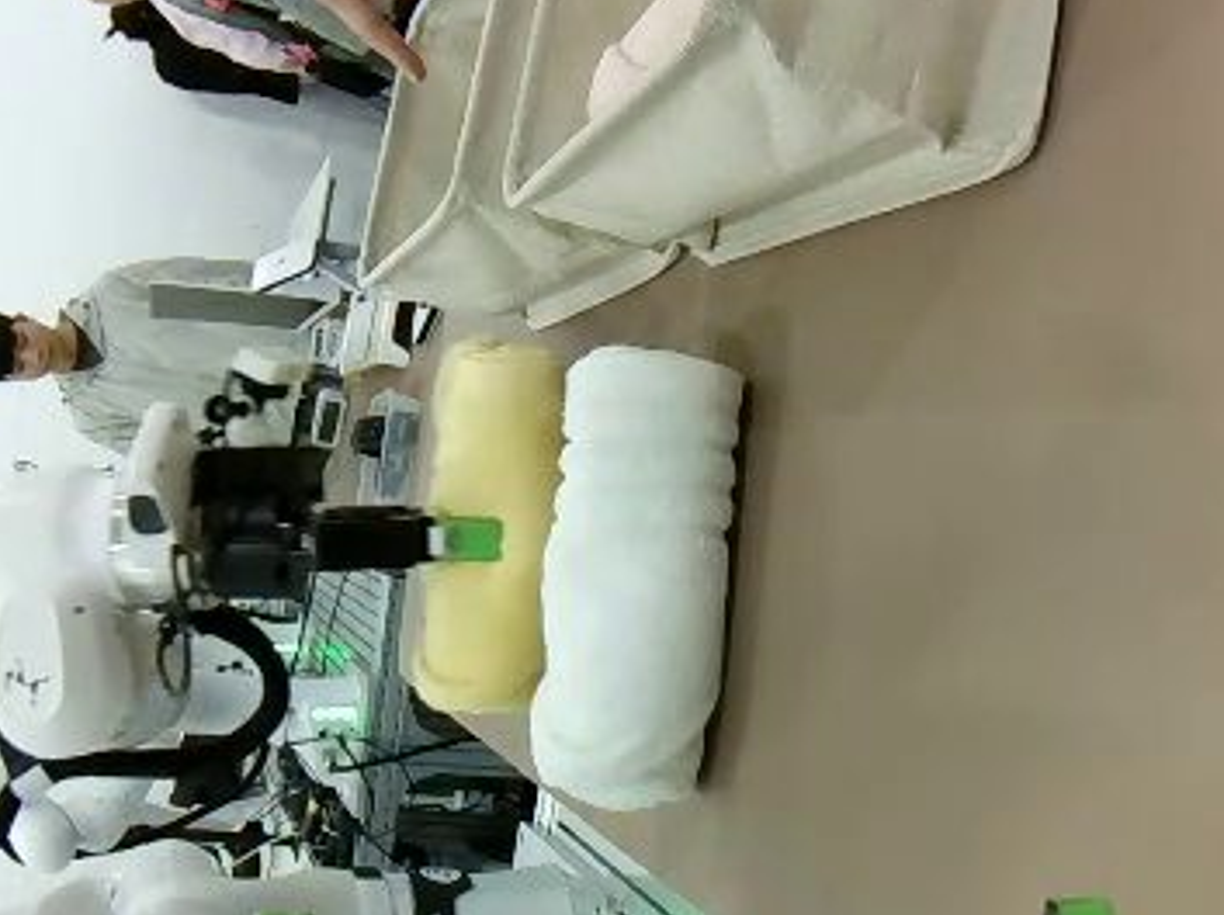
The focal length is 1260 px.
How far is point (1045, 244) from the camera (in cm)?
40.9
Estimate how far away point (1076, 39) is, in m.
0.399
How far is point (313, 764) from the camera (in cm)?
221.1
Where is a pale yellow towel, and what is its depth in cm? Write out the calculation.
Pixel: (501, 396)
Opposite edges: (473, 708), (502, 345)
Span in the image = √((502 − 473)² + (708 − 345)²) = 364 px
True span ≈ 20.9 cm
Distance = focal length × true span / span in the image = 1260 × 20.9 / 364 = 72.3 cm
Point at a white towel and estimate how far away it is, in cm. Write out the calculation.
Pixel: (653, 417)
Opposite edges: (616, 809), (654, 350)
Span in the image = √((654 − 616)² + (809 − 350)²) = 461 px
True span ≈ 21.0 cm
Distance = focal length × true span / span in the image = 1260 × 21.0 / 461 = 57.4 cm
